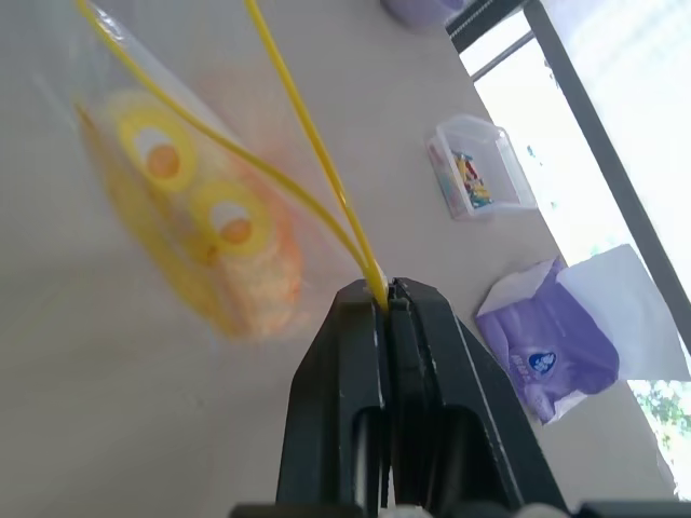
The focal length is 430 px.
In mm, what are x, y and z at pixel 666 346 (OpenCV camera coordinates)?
(283, 76, 363)

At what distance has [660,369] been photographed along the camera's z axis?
36.7cm

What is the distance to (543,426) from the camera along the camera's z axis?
0.393 m

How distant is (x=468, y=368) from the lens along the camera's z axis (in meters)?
0.067

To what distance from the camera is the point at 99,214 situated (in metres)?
0.190

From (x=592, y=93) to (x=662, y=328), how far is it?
55.6 centimetres

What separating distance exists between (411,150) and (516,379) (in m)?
0.236

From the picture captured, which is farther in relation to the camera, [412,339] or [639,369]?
[639,369]

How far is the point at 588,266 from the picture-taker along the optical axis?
0.357 metres

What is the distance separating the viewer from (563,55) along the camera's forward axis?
76.9 cm

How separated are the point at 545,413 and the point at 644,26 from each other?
2.268 feet

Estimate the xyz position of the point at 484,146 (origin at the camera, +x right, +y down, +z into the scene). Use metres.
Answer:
(0.182, -0.143, 0.533)

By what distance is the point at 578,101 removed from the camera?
76.0cm

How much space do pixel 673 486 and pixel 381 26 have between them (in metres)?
0.694

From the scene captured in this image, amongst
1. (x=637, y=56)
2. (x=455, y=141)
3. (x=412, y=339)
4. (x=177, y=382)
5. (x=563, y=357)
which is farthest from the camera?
(x=637, y=56)

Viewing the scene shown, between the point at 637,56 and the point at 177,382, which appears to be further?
the point at 637,56

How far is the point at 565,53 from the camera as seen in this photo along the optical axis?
76.8 cm

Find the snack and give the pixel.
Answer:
(254, 275)
